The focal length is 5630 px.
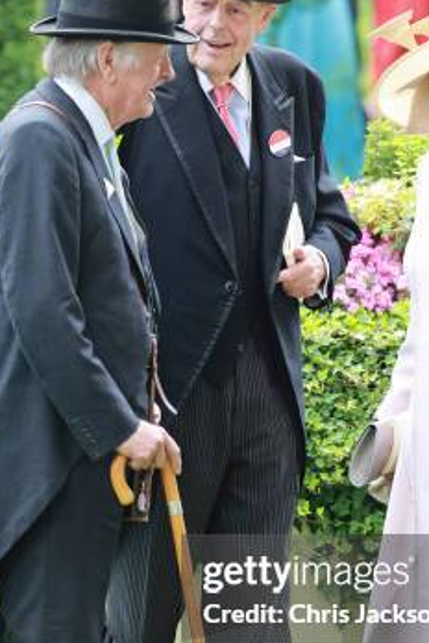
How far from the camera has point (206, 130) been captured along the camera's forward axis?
13.2m

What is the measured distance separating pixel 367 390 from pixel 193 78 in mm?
2299

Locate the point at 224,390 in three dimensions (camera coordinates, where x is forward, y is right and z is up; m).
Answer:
(13.13, 0.02, -0.16)

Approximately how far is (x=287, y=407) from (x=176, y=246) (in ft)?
1.76

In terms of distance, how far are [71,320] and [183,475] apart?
6.31ft

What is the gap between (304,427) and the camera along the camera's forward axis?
1350cm

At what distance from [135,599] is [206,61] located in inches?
50.1

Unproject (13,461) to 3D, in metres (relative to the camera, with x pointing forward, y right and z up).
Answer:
(11.45, -0.41, -0.28)

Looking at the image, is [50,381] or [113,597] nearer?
[50,381]

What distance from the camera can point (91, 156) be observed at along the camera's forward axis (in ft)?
38.2

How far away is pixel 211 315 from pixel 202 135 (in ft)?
1.45

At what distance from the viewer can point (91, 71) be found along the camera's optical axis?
11769 millimetres

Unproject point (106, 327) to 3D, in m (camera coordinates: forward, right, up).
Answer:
(11.59, -0.22, -0.01)

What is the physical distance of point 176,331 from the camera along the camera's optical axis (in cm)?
1304

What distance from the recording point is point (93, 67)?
1176 centimetres

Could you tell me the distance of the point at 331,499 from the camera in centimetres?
1520

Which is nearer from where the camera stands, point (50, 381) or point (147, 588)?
point (50, 381)

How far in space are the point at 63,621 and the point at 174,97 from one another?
7.04 ft

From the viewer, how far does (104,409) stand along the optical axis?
443 inches

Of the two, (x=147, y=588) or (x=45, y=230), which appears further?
(x=147, y=588)

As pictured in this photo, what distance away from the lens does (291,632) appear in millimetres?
14411
